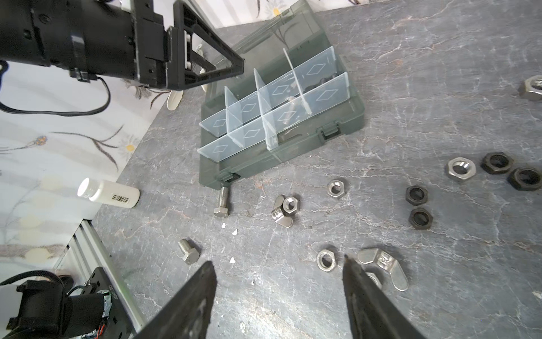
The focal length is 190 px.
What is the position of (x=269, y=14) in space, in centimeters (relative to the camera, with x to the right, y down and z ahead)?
(-2.7, -41.3, 57.0)

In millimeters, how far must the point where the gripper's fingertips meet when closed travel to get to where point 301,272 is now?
194

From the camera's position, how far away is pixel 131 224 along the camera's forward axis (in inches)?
18.58

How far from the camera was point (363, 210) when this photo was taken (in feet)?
0.846

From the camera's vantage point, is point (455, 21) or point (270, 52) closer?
point (455, 21)

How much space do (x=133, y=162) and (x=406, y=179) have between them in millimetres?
691

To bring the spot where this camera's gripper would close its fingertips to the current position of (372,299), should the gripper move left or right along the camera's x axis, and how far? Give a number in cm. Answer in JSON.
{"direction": "right", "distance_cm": 3.5}

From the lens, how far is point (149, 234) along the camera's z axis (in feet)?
1.411

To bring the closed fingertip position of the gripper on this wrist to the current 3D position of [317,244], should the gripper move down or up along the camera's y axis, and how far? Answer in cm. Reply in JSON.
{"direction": "down", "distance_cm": 5.6}

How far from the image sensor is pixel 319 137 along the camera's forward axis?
0.296m

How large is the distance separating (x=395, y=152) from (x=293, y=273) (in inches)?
8.31

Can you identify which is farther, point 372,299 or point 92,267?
point 92,267

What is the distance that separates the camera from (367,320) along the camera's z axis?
0.066 meters

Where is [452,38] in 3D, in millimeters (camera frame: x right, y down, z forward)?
(266, -178, 291)

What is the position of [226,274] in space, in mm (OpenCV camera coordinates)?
(-83, 170, 310)

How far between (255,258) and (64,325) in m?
0.346

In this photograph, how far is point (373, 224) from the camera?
24.7cm

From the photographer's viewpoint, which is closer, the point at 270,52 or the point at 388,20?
the point at 388,20

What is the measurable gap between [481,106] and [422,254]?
0.191 metres

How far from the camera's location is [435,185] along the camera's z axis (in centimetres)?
23.3

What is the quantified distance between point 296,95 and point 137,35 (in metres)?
0.272

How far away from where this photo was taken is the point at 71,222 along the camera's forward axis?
0.561 m

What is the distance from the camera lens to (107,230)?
0.508 metres

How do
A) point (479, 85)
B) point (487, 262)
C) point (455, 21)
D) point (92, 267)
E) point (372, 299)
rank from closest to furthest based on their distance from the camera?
1. point (372, 299)
2. point (487, 262)
3. point (479, 85)
4. point (455, 21)
5. point (92, 267)

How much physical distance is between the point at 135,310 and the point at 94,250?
0.245 m

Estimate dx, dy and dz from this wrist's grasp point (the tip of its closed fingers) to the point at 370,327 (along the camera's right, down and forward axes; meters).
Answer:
(0.032, 0.002, -0.030)

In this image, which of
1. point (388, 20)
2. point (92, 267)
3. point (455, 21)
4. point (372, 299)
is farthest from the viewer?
point (92, 267)
